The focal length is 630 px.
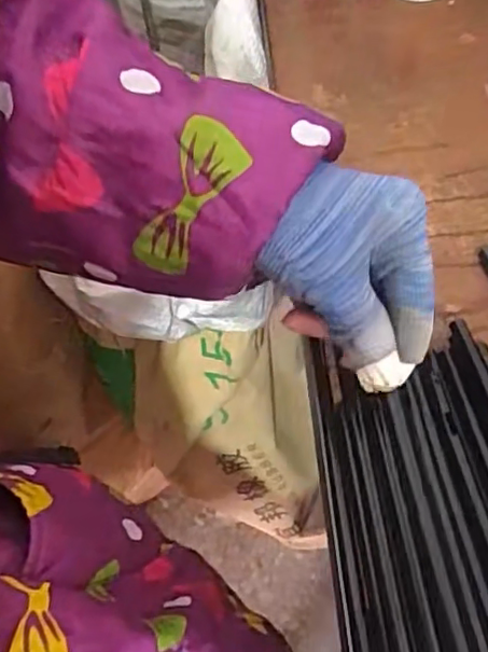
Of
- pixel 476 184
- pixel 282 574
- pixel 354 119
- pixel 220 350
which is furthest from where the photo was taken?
pixel 282 574

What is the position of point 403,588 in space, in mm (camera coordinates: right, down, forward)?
(70, 114, 278)

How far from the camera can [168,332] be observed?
46.0 centimetres

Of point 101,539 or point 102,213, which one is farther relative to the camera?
point 101,539

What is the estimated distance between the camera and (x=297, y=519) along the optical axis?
735 mm

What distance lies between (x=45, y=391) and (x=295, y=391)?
0.275 meters

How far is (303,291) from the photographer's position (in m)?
0.252

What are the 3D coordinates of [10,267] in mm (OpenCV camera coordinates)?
(-172, -44, 479)

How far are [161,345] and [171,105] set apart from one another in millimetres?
308

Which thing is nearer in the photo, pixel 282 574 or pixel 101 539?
pixel 101 539

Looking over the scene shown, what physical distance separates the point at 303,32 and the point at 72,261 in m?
0.304

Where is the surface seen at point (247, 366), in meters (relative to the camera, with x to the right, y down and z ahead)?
(0.004, 0.034, 0.538)

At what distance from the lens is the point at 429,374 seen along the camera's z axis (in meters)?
0.298

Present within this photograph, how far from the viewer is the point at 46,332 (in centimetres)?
54.7

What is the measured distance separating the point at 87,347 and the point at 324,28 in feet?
1.138

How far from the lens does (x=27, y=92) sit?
0.862 feet

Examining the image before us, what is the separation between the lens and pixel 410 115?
0.420 m

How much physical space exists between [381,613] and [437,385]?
104 millimetres

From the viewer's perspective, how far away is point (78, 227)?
0.905ft

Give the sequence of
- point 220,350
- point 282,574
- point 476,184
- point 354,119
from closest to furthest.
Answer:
point 476,184
point 354,119
point 220,350
point 282,574

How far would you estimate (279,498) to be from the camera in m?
0.701

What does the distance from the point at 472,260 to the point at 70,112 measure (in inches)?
8.98

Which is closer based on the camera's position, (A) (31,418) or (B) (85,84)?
(B) (85,84)
